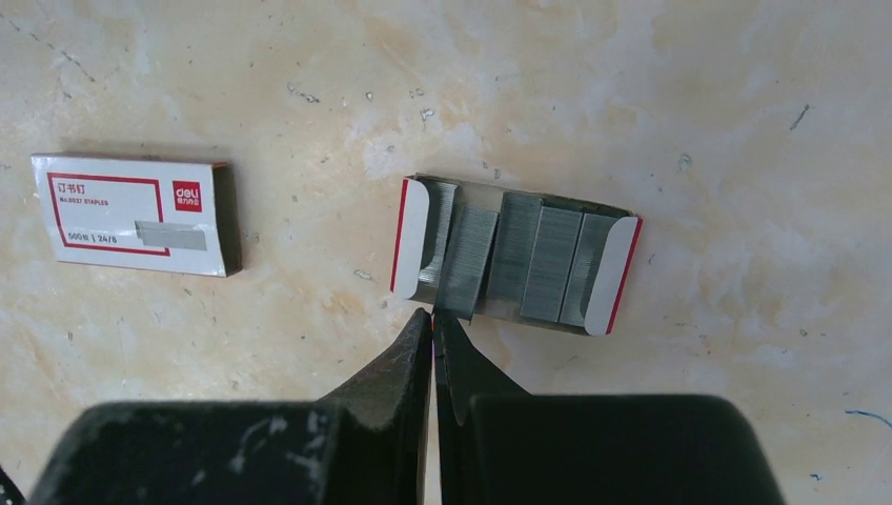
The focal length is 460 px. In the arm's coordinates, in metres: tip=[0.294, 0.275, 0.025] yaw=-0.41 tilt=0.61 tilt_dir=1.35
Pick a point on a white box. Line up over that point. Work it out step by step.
White box: pixel (138, 213)
Spot straight below the gripper: (438, 306)
Gap right in the image: about -0.102 m
Gap up in the image: about 0.032 m
Image right, in the arm's axes = (cos(yaw), sin(yaw)) = (cos(-0.41), sin(-0.41)) = (0.917, -0.399)
Image up, in the arm's axes = (-sin(yaw), cos(yaw)) = (0.399, 0.917)
Move = gap right * image right + gap up * image up = -0.102 * (0.917, -0.399) + 0.032 * (0.399, 0.917) = (-0.081, 0.070) m
New position = tip + move = (0.294, 0.275) + (-0.081, 0.070) = (0.213, 0.345) m
Distance to move = sqrt((-0.081)^2 + 0.070^2) = 0.107 m
Lined up already (within 0.02 m)? 0.107 >= 0.02, so no
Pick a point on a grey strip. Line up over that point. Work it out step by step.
Grey strip: pixel (559, 221)
Spot straight below the gripper: (438, 306)
Gap right in the image: about 0.037 m
Gap up in the image: about 0.033 m
Image right, in the arm's axes = (cos(yaw), sin(yaw)) = (cos(-0.41), sin(-0.41)) = (0.917, -0.399)
Image up, in the arm's axes = (-sin(yaw), cos(yaw)) = (0.399, 0.917)
Move = gap right * image right + gap up * image up = 0.037 * (0.917, -0.399) + 0.033 * (0.399, 0.917) = (0.047, 0.015) m
New position = tip + move = (0.294, 0.275) + (0.047, 0.015) = (0.341, 0.290) m
Distance to move = sqrt(0.047^2 + 0.015^2) = 0.049 m
Lined up already (within 0.02 m)? 0.049 >= 0.02, so no
